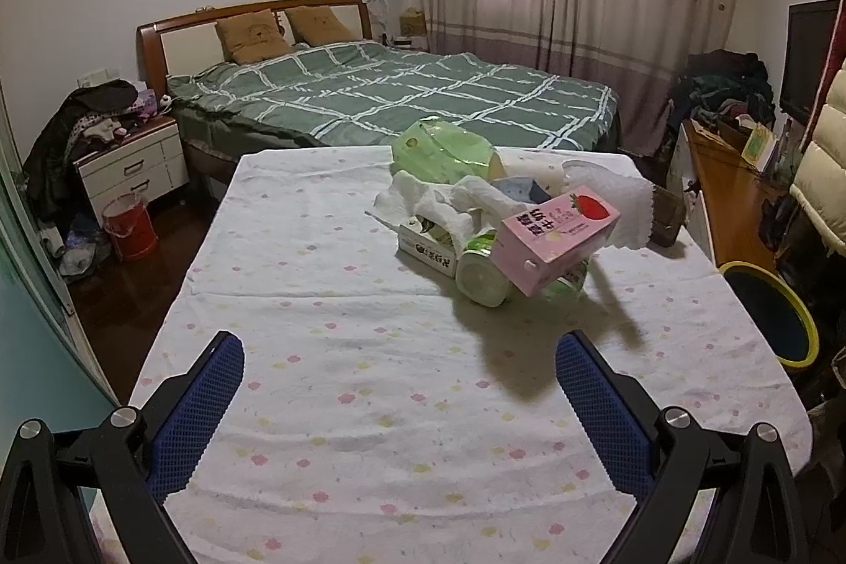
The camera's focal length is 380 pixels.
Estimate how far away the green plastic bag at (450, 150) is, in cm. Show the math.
Real span: about 14.0 cm
Edges: (392, 150), (494, 150)
Apparent span = 494 - 392 = 102 px
Distance = focal length * real span / apparent span = 380 * 14.0 / 102 = 52.2 cm
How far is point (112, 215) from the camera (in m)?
1.38
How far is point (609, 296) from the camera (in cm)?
32.8
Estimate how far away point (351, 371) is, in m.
0.27
